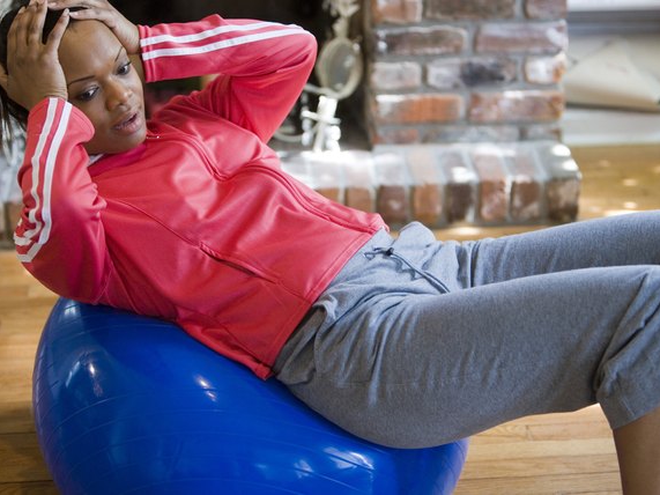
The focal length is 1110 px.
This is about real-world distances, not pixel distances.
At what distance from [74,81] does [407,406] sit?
64 cm

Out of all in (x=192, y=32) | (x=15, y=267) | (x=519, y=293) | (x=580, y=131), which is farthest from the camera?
(x=580, y=131)

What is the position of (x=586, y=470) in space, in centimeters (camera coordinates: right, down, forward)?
(44, 38, 189)

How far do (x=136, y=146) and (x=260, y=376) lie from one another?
387 mm

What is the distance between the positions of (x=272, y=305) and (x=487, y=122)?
1506 millimetres

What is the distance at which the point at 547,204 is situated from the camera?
9.36 ft

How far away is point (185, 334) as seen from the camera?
1.58 meters

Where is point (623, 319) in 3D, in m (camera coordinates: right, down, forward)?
(0.36, 0.09, 1.36)

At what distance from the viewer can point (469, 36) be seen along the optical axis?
9.20ft

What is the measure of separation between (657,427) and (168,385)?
64 cm

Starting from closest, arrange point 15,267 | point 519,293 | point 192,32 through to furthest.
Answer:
point 519,293 → point 192,32 → point 15,267

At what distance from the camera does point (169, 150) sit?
1645 millimetres

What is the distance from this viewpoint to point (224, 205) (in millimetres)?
1597

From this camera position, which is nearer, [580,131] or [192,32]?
[192,32]

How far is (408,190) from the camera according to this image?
2.82 meters

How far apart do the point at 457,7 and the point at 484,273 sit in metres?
1.28

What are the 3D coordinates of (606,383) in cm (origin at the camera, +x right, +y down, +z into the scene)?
(34, 17, 135)

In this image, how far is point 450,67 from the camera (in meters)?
2.84

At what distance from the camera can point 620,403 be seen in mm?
1359

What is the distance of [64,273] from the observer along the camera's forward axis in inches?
59.5

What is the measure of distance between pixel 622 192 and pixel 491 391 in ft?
5.75

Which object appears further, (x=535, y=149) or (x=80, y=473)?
(x=535, y=149)

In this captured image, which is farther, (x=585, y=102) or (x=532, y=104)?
(x=585, y=102)
